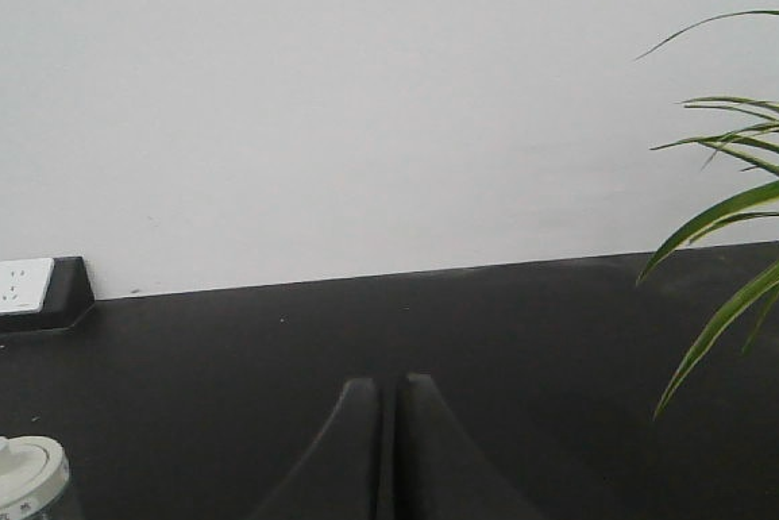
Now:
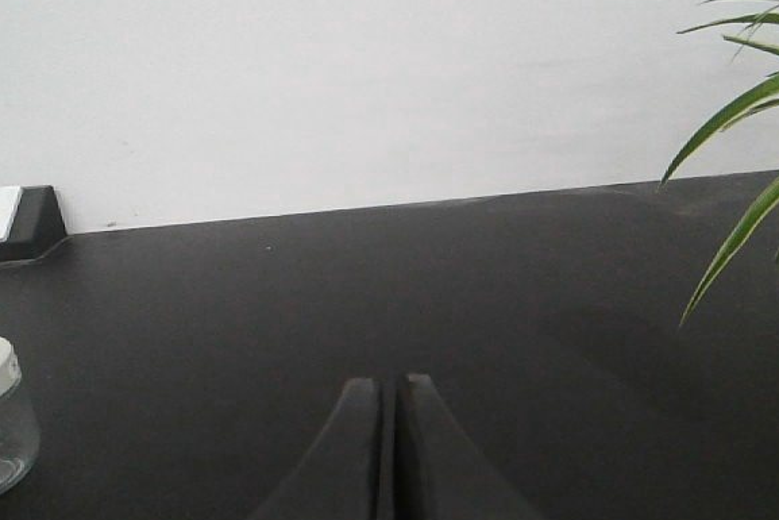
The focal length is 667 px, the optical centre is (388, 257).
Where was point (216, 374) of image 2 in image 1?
[236, 459]
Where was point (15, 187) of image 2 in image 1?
[48, 258]
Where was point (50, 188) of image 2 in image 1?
[80, 259]
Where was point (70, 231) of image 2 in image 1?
[97, 297]
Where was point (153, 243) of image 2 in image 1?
[175, 313]
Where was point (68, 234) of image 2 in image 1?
[95, 300]
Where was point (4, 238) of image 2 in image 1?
[38, 309]
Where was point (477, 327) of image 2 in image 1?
[471, 414]
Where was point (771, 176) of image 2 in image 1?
[753, 250]
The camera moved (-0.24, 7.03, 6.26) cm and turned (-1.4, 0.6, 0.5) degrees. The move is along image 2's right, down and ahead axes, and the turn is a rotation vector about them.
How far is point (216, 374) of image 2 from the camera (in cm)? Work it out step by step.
In image 1: (236, 459)
Lens distortion: small
Corrected for the turn = (236, 459) rotated by (1.4, -0.6, -0.5) degrees = (231, 443)
Parallax in y = 443 - 374 = 69 px
Pixels from centre = 443 - 257 = 186 px
Depth = (focal length * move down - pixels from centre * move ahead) / parallax = (667 * 7.03 - 186 * 6.26) / 69 = (4689.01 - 1164.36) / 69 = 3524.65 / 69 = 51.1 cm
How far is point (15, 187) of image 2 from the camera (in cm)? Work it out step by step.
In image 1: (48, 258)
Lens distortion: small
Corrected for the turn = (48, 258) rotated by (1.4, -0.6, -0.5) degrees = (39, 245)
Parallax in y = 245 - 187 = 58 px
Pixels from centre = 245 - 257 = -12 px
Depth = (focal length * move down - pixels from centre * move ahead) / parallax = (667 * 7.03 - (-12) * 6.26) / 58 = (4689.01 - (-75.12)) / 58 = 4764.13 / 58 = 82.1 cm
